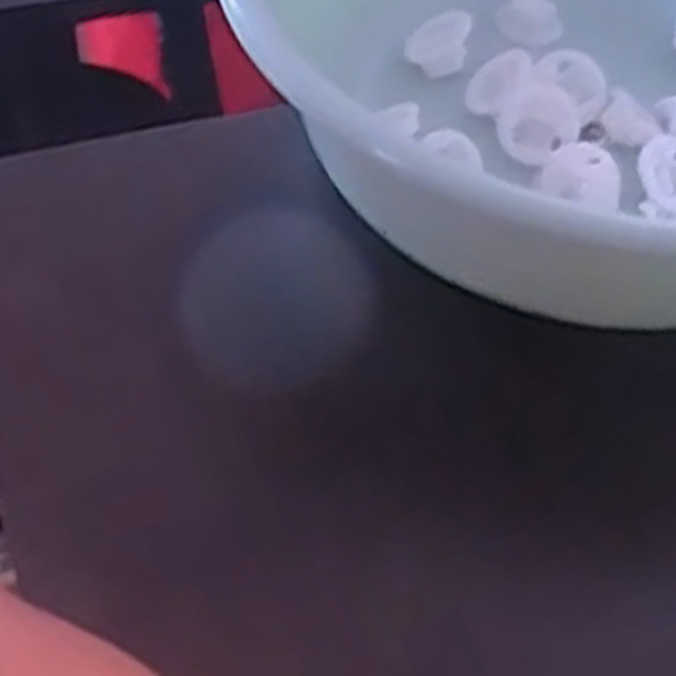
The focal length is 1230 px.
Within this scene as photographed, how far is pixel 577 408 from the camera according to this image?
0.41m

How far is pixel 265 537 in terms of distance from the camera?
1.286 feet

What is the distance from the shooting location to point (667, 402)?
421 millimetres

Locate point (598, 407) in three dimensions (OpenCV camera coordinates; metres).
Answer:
(0.088, 0.023, 0.416)

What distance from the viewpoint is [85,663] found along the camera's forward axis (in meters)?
0.29

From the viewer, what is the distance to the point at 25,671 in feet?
0.93

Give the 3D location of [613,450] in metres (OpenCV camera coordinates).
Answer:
(0.091, 0.037, 0.406)

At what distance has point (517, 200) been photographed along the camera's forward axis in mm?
364

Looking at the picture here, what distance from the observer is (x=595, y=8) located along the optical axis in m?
0.57

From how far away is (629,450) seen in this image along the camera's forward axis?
406 mm

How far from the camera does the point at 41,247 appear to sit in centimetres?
47.0

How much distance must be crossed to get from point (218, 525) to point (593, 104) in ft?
0.79

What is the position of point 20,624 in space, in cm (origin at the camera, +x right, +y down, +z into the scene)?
(-7.1, 6.4, 29.2)
